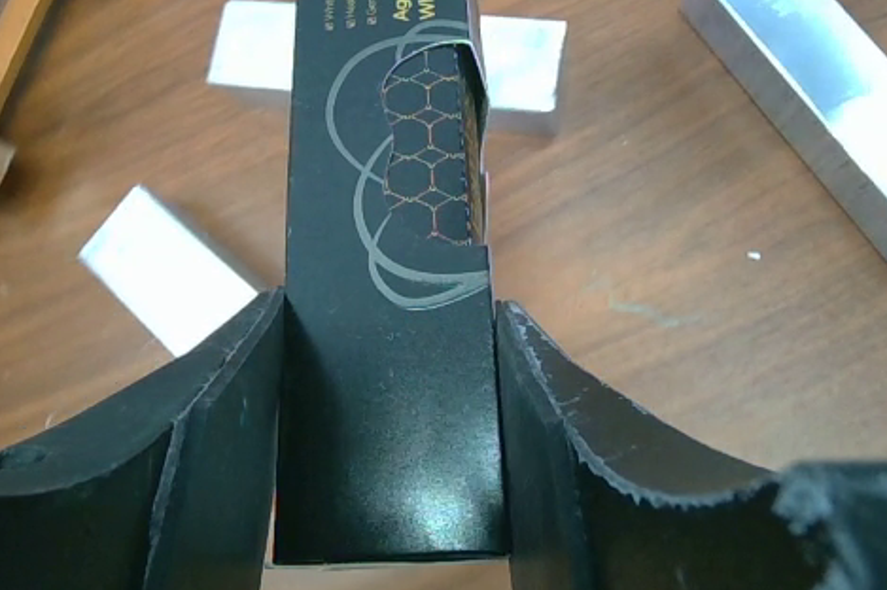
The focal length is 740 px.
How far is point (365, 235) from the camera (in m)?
0.142
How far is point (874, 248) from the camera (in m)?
0.324
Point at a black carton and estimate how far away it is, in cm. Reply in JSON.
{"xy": [388, 460], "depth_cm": 12.3}
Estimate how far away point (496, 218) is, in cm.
35.9
